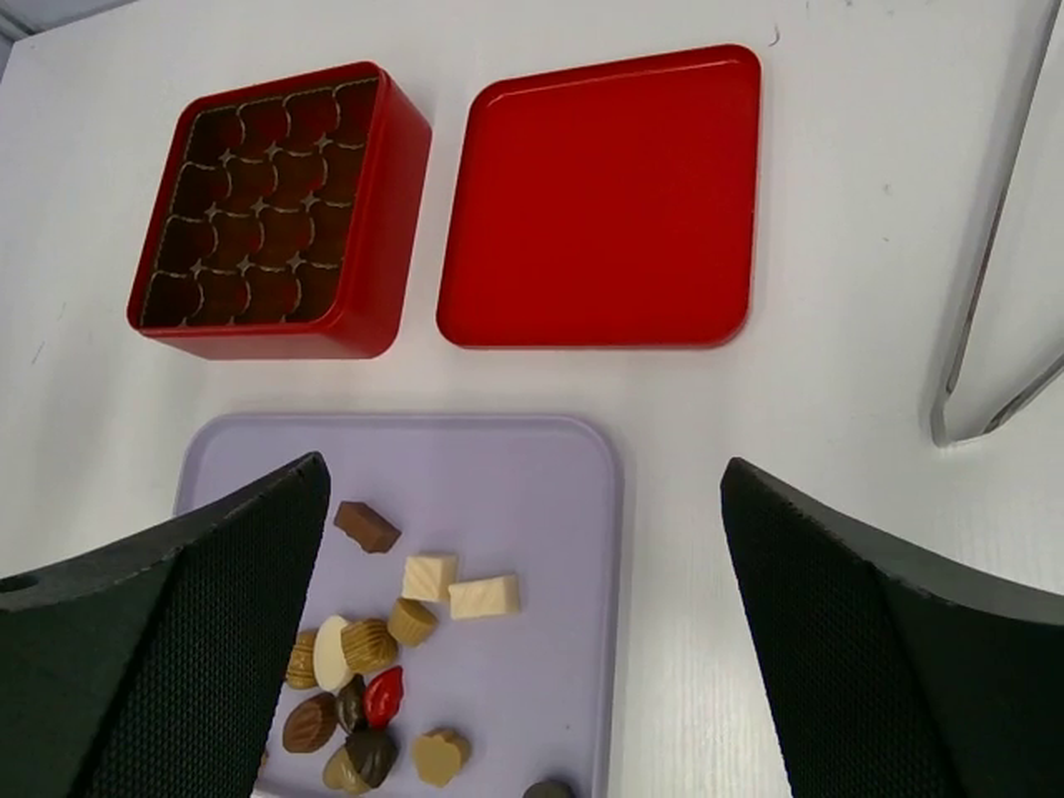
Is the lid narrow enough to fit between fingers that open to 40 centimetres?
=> yes
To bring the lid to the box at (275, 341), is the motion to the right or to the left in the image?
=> left
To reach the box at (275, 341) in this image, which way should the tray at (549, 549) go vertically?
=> up
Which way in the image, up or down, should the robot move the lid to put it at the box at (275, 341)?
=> down
